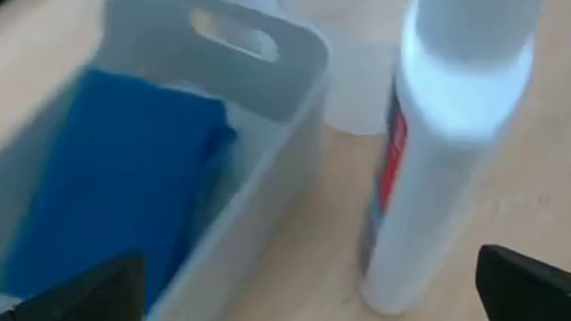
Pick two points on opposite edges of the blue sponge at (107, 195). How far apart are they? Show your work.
True span ≈ 7.5 cm
Edge pixels: (44, 169), (190, 229)
Span in pixels = sqrt((190 - 44)^2 + (229 - 169)^2) = 158 px
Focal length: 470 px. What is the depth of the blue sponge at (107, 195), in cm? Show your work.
Depth = focal length * true span / span in pixels = 470 * 7.5 / 158 = 22.3 cm
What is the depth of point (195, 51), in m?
0.288
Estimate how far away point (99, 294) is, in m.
0.083
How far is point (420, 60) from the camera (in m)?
0.123
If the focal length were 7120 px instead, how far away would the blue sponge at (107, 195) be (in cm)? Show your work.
Depth = focal length * true span / span in pixels = 7120 * 7.5 / 158 = 338.0 cm
